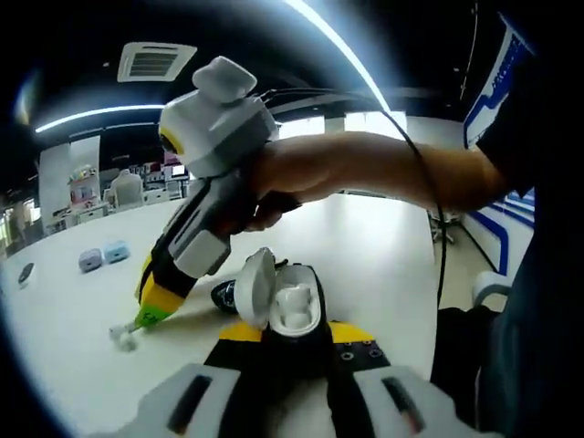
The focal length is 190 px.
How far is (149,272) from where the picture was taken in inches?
4.72

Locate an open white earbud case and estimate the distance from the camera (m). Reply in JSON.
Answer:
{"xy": [278, 297], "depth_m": 0.092}

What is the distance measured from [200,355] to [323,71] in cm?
378.6

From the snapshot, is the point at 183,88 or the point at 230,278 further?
the point at 183,88

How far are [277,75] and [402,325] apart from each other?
3797mm

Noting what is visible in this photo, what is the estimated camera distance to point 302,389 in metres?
0.073

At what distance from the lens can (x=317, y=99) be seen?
3.751 metres

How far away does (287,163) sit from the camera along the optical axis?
13.0cm

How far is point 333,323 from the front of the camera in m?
0.098

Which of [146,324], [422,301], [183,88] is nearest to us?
[146,324]

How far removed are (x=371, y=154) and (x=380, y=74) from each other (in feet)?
12.236

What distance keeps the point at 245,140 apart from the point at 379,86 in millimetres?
4098

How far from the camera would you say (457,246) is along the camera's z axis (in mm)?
1940

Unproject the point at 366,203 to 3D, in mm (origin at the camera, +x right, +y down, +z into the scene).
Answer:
(247, -95, 643)

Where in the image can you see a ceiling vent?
(151, 60)

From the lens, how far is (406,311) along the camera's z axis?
128 mm

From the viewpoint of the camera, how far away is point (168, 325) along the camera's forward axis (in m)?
0.110

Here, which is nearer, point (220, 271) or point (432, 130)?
point (220, 271)

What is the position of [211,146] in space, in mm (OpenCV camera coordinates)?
(-50, -49, 97)
